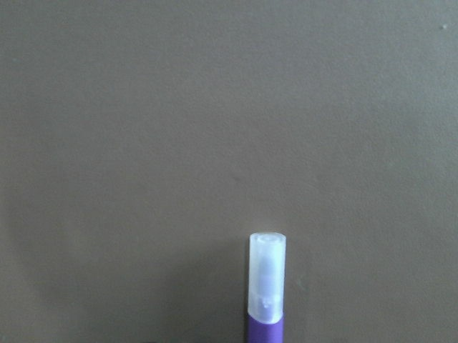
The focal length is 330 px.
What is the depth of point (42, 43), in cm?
13.8
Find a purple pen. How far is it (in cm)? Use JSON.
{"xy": [268, 246], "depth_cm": 14.0}
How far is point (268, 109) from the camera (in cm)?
14.4
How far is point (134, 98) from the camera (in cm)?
14.2
